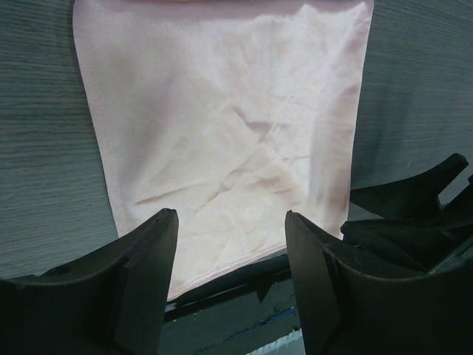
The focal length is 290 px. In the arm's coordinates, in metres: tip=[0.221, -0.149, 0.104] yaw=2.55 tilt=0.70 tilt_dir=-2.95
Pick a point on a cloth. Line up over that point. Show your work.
Cloth: pixel (224, 100)
Spot straight below the gripper: (169, 161)
Error right in the image ≈ 0.047 m
Error up in the image ≈ 0.043 m
Image right, in the arm's axes = (cos(yaw), sin(yaw)) = (cos(2.55), sin(2.55)) = (-0.830, 0.558)
Image up, in the arm's axes = (-sin(yaw), cos(yaw)) = (-0.558, -0.830)
Move = error right × image right + error up × image up = 0.047 × (-0.830, 0.558) + 0.043 × (-0.558, -0.830) = (-0.063, -0.009) m
New position = tip + move = (0.221, -0.149) + (-0.063, -0.009) = (0.158, -0.158) m
Length of the move = √((-0.063)² + (-0.009)²) = 0.064 m
Lined up to begin with (within 0.02 m)? 0.064 ≥ 0.02, so no
